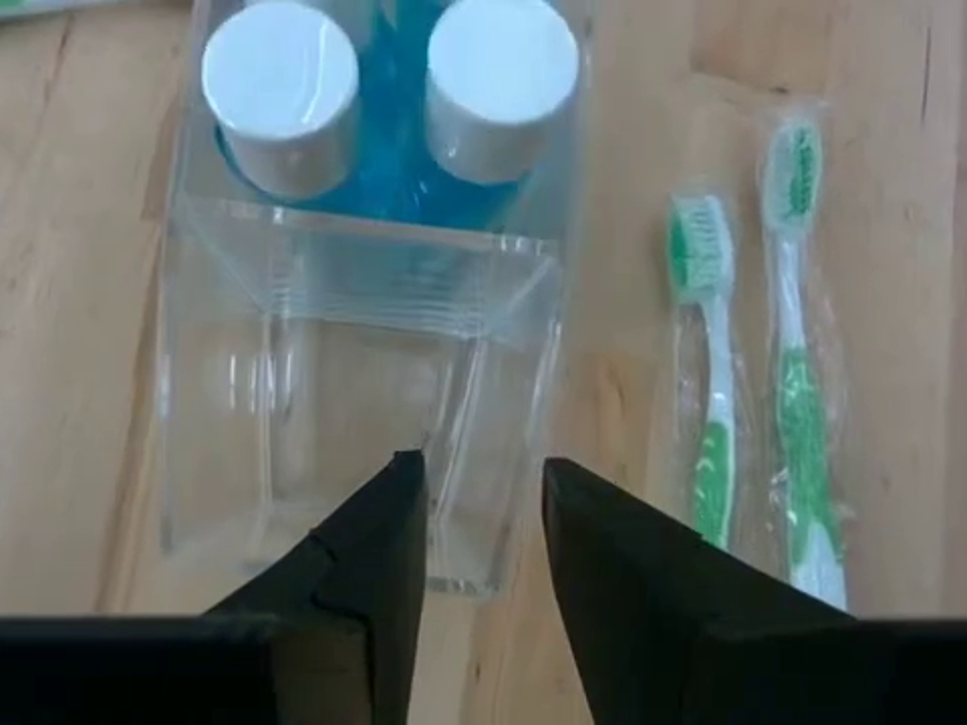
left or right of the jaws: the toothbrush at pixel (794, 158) right
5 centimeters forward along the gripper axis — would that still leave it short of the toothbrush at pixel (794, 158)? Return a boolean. true
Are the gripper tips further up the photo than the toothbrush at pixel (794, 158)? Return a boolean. false
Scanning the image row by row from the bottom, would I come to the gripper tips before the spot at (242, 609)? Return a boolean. false
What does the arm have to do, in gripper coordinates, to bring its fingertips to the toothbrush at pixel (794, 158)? right by 10.5 centimeters, up by 4.8 centimeters, forward by 11.9 centimeters
